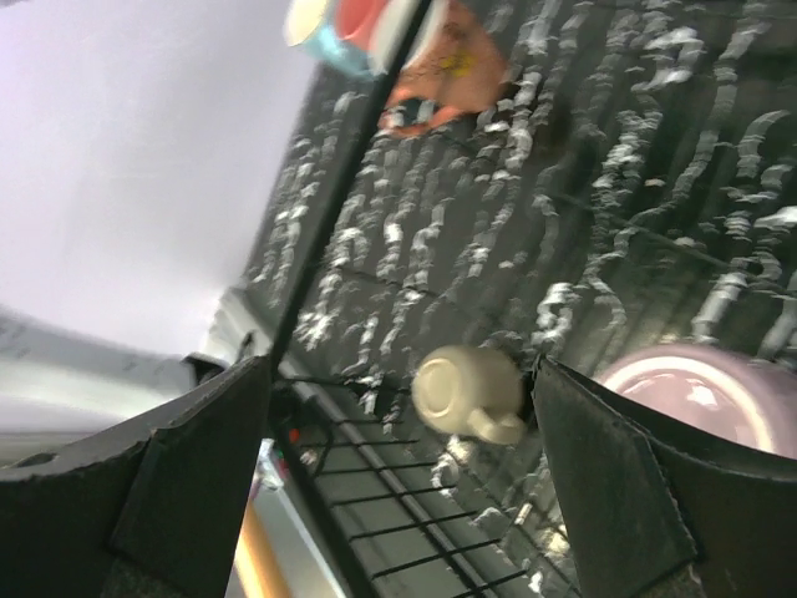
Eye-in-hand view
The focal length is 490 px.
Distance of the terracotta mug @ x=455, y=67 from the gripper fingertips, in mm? 327 mm.
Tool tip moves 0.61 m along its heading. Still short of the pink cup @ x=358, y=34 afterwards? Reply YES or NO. NO.
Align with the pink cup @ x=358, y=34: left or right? Left.
